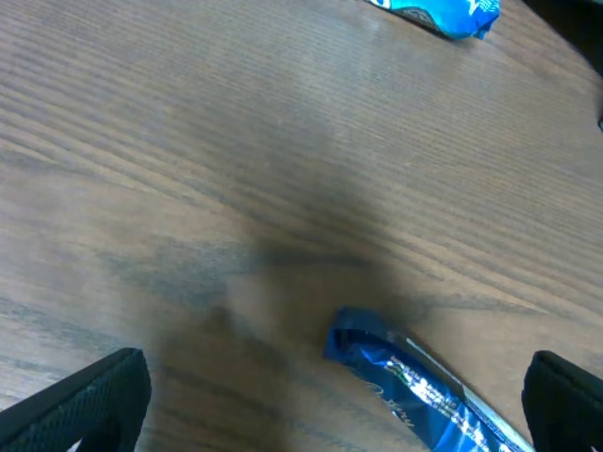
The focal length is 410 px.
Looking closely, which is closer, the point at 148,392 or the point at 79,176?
the point at 148,392

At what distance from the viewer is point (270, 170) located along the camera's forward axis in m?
0.222

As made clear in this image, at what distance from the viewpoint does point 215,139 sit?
22.3cm

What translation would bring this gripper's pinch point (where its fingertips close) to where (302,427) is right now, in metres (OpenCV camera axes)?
(-0.006, 0.054, 0.083)

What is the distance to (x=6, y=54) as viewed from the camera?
0.727ft

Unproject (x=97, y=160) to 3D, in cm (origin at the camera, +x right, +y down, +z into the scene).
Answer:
(-10.0, -3.3, 20.8)

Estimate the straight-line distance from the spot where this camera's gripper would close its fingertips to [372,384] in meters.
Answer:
0.095

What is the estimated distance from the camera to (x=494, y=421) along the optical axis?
6.71 inches

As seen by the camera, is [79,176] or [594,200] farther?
[594,200]

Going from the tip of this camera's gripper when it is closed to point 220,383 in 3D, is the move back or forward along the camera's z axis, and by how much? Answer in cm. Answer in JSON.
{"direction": "forward", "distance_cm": 8.5}

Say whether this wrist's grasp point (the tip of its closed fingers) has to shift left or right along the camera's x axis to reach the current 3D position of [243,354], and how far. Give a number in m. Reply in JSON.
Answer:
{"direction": "left", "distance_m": 0.032}

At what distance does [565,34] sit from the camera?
0.314 metres

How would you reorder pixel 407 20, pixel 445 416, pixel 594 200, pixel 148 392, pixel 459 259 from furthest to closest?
pixel 407 20 > pixel 594 200 > pixel 459 259 > pixel 445 416 > pixel 148 392

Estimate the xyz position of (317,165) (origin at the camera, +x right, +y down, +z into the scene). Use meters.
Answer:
(0.009, -0.034, 0.228)

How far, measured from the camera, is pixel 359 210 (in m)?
0.223

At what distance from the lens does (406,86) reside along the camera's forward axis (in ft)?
0.861

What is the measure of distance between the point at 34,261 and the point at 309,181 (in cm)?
13.3

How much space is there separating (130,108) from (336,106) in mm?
114

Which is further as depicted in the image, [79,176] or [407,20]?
[407,20]

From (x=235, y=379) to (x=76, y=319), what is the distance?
72 millimetres

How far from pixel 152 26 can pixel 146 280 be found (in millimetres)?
152

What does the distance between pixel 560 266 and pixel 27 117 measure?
0.988ft

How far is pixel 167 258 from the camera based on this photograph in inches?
7.72

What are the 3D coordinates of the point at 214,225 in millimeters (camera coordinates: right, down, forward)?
(-43, 0, 206)

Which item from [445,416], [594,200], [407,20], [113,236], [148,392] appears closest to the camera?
[148,392]

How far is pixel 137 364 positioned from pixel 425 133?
0.698ft

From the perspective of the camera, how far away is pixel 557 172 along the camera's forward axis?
0.845 ft
